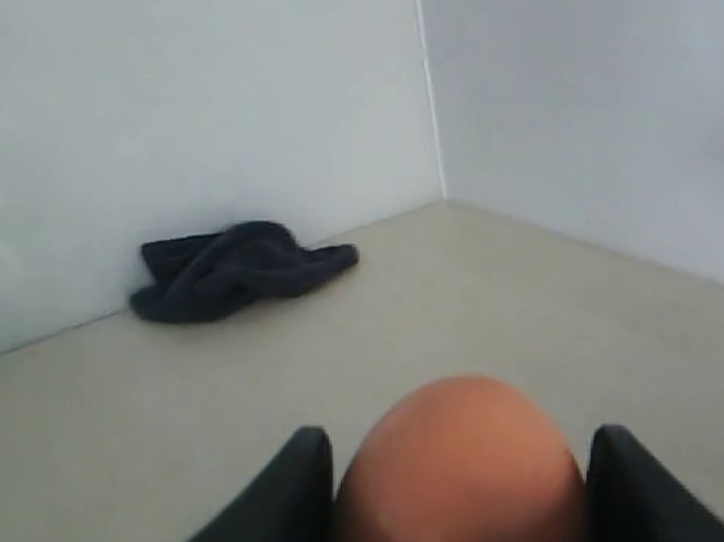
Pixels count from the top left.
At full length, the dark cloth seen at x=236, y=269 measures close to 210mm.
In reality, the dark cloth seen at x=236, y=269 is 77mm wide.
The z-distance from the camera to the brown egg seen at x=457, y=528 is 92mm.
